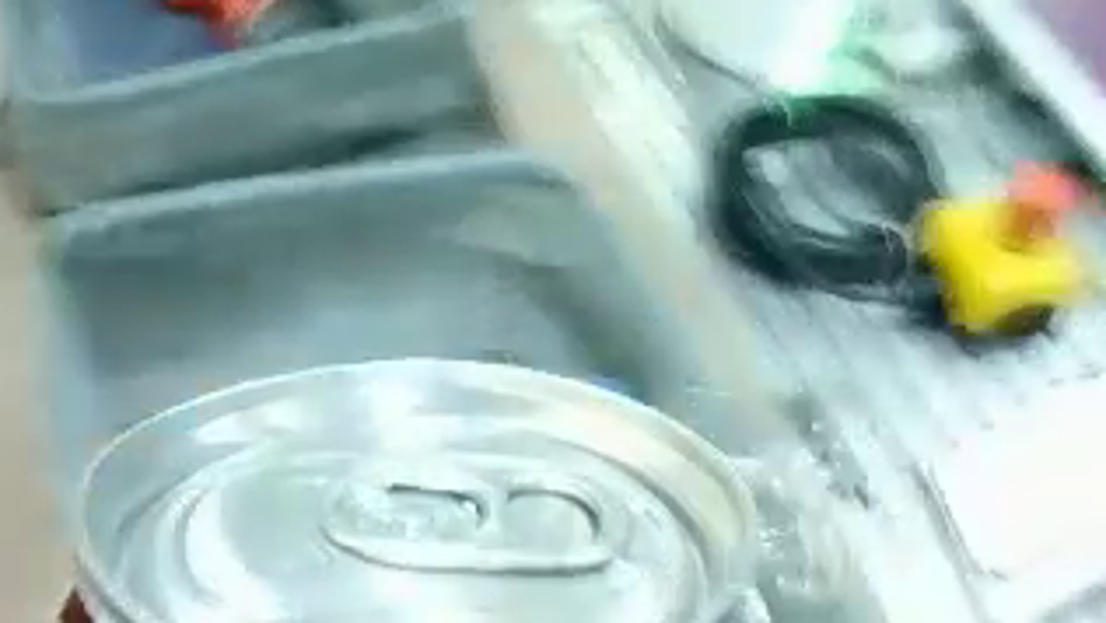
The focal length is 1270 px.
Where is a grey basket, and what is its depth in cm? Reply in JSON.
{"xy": [428, 257], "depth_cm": 52.9}
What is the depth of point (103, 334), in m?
0.493
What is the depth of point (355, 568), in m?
0.101
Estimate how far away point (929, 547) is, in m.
0.615
